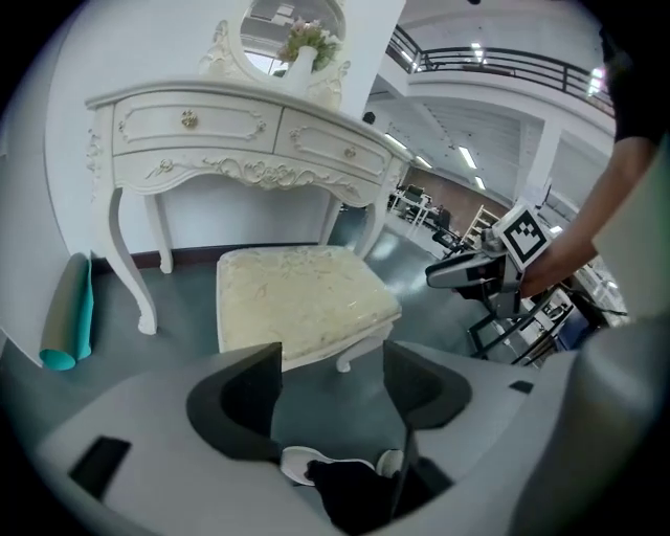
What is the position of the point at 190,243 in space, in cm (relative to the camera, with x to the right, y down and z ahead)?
(-77.7, -13.7, 68.1)

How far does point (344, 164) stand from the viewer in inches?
16.61

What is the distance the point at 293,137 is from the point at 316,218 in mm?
679

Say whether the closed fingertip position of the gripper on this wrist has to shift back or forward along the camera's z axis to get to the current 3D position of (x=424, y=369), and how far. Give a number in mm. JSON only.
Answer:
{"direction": "back", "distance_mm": 56}

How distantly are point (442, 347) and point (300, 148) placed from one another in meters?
1.270

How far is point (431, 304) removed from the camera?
1.236m

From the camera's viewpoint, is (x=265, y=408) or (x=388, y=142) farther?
(x=388, y=142)

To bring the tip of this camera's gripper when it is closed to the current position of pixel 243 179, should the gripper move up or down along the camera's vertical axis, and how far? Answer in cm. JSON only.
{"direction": "up", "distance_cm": 27.5}

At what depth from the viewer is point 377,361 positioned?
2.334ft

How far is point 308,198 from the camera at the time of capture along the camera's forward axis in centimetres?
88.7

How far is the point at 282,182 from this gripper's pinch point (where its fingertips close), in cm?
42.3

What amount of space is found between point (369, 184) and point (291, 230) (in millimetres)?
616

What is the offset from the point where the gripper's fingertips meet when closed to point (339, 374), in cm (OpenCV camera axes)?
(2.2, 41.2, 50.8)

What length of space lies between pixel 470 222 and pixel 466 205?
1.977 feet

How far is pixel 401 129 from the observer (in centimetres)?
319.4

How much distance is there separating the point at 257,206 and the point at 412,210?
5.385m

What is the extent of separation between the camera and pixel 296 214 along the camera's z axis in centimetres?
91.6

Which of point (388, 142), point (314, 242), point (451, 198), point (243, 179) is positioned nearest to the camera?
point (243, 179)

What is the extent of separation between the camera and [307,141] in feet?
1.136

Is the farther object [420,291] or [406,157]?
[420,291]

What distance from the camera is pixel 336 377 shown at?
23.70 inches

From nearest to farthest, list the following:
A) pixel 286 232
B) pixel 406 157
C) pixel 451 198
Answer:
pixel 406 157 → pixel 286 232 → pixel 451 198

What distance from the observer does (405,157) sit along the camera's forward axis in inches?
19.34

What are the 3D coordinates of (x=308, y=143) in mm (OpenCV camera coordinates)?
(-65, -329, 351)

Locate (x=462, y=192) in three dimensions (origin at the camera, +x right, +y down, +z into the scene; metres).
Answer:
(4.515, -2.679, 4.296)

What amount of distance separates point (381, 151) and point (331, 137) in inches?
6.94

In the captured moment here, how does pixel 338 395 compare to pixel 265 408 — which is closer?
pixel 265 408
